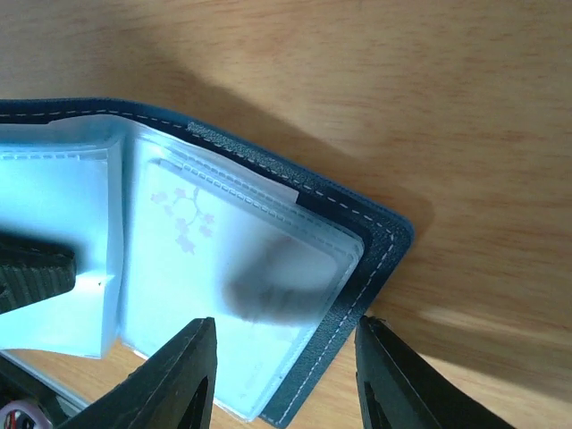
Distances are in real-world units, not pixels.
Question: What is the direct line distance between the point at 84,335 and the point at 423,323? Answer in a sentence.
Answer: The point at 423,323 lies at a distance from the point at 84,335 of about 11.1 centimeters.

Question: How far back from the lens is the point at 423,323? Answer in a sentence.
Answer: The estimated depth of the point at 423,323 from the camera is 8.9 centimeters.

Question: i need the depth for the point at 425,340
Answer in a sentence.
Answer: The range from the camera to the point at 425,340 is 9.0 centimeters.

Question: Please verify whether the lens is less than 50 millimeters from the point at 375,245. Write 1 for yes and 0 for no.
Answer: 0

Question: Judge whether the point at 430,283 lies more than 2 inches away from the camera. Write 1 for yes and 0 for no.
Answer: 1

